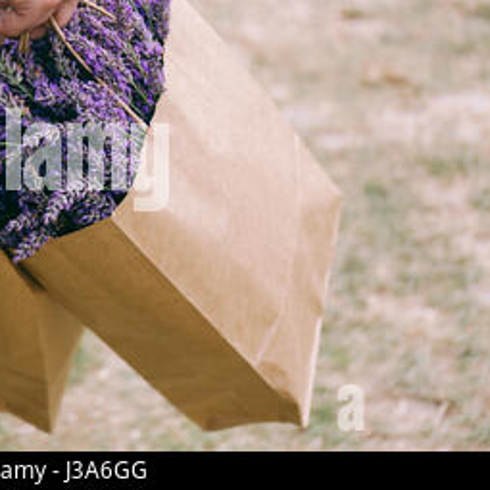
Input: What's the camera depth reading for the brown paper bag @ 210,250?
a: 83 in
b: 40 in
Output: b
